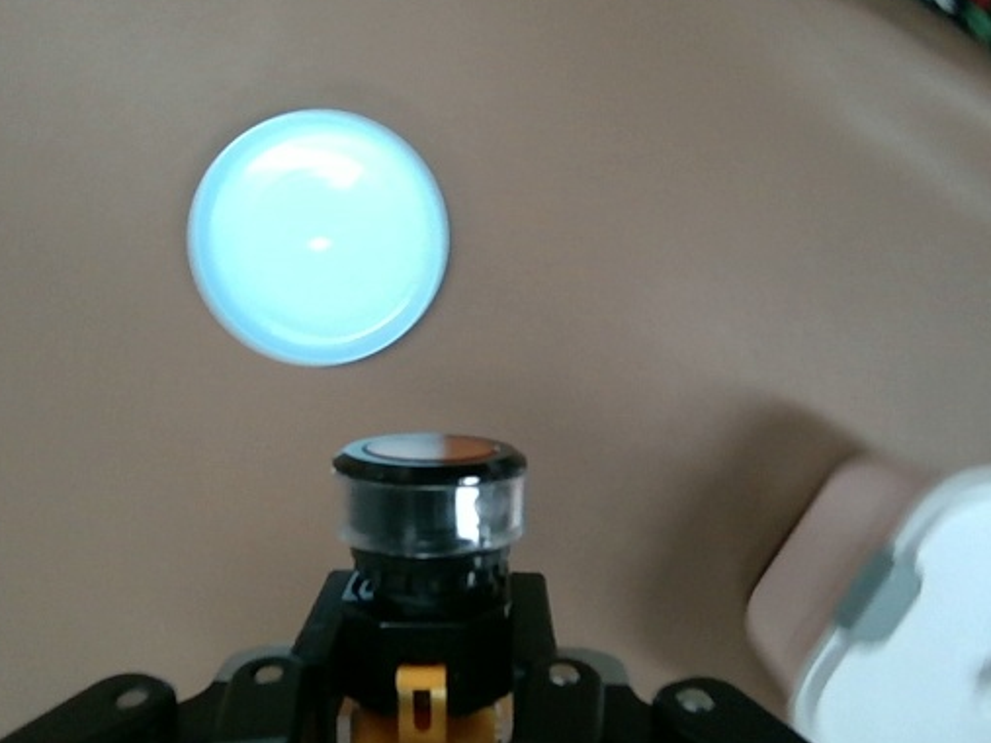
Give me the depth of the blue plate located at (315,219).
A) 29 centimetres B) 57 centimetres C) 14 centimetres
Answer:
B
To pick up the blue plate located at (315,219), how wide is it across?
A) 58 centimetres B) 19 centimetres C) 33 centimetres
Answer:
B
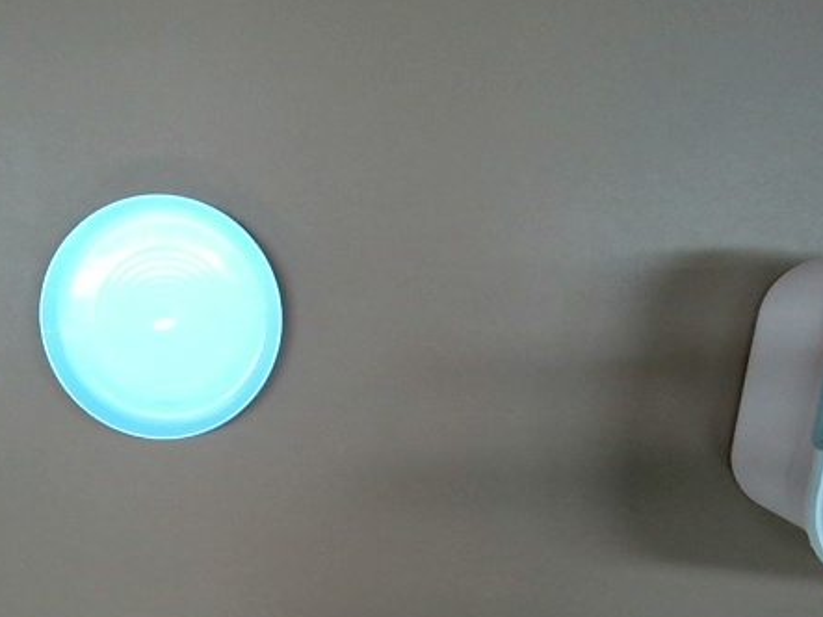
Give me the depth of the blue plate located at (160,303).
A) 121 centimetres B) 56 centimetres
Answer:
B
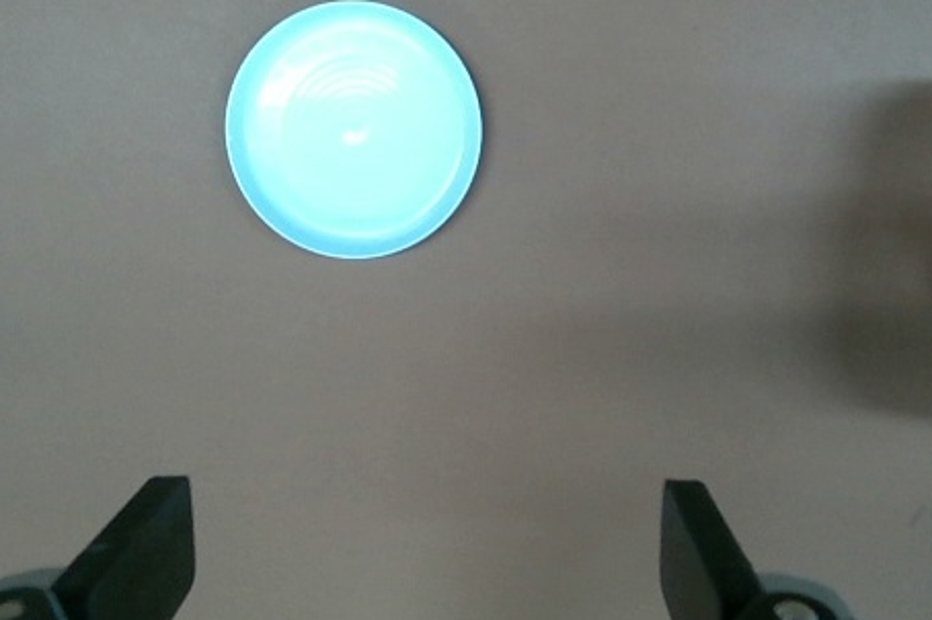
Give me the depth of the blue plate located at (354,128).
A) 59 centimetres B) 12 centimetres C) 35 centimetres D) 21 centimetres
Answer:
A
